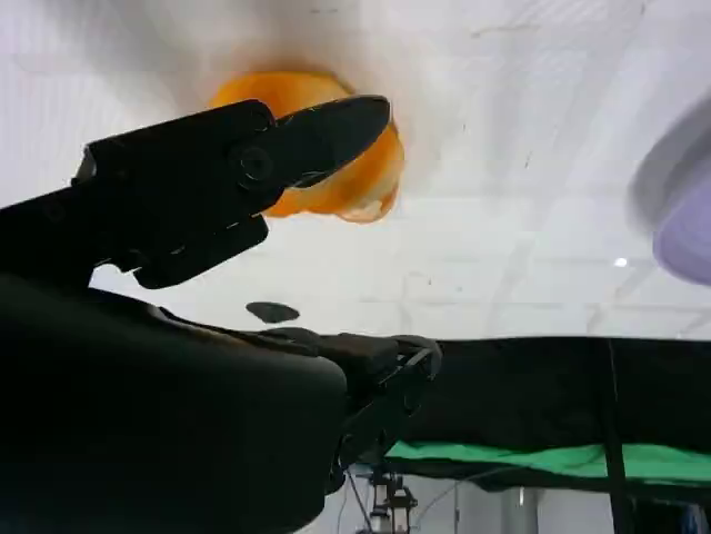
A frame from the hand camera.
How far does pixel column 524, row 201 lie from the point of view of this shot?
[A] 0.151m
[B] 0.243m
B
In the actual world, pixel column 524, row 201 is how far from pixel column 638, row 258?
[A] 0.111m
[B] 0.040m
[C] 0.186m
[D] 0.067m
A
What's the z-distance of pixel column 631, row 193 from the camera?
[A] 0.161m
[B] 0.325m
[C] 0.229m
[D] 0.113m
C
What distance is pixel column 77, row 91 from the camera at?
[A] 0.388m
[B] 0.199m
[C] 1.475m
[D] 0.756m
B
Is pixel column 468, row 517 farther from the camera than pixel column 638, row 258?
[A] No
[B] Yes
B
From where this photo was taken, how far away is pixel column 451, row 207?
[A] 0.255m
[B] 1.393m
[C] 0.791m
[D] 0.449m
A
